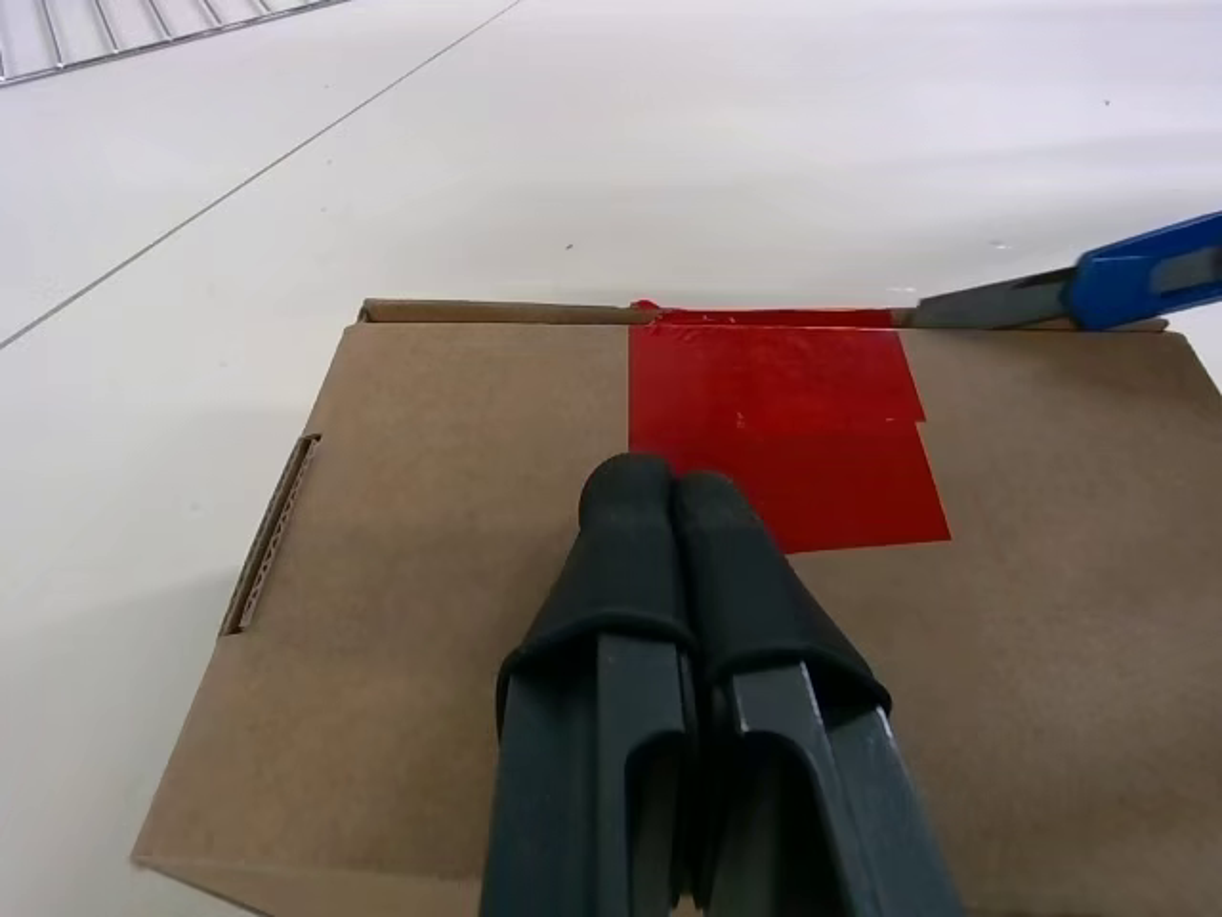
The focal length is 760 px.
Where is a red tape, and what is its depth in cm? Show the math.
Location: (791, 436)
Edge pixels: (628, 434), (920, 441)
Apparent size = sqrt((920 - 628)^2 + (441 - 434)^2) = 292 px
Physical size: about 4.8 cm
Depth = focal length * physical size / apparent size = 760 * 4.8 / 292 = 12.5 cm
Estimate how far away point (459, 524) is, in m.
0.113
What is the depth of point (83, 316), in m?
0.239
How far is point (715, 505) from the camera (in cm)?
9.3
